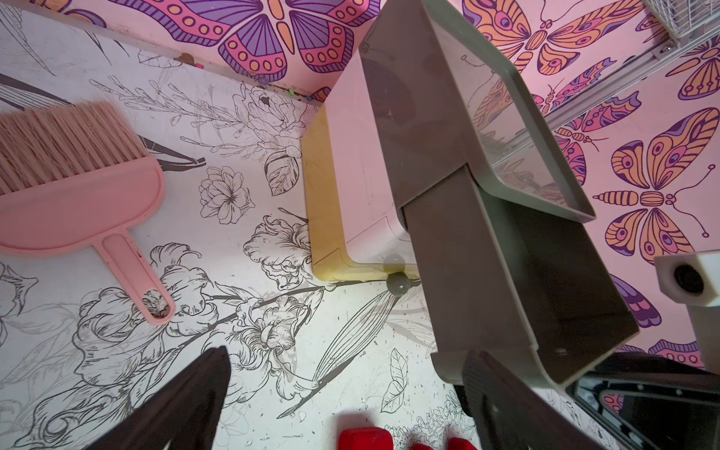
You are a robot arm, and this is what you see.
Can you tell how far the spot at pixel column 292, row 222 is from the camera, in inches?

12.0 inches

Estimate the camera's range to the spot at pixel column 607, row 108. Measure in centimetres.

58.4 centimetres

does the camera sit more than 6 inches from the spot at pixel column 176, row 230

Yes

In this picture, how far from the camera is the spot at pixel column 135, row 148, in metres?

0.234 metres

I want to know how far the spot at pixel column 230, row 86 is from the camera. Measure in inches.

13.0 inches

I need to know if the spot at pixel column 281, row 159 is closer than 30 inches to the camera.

Yes

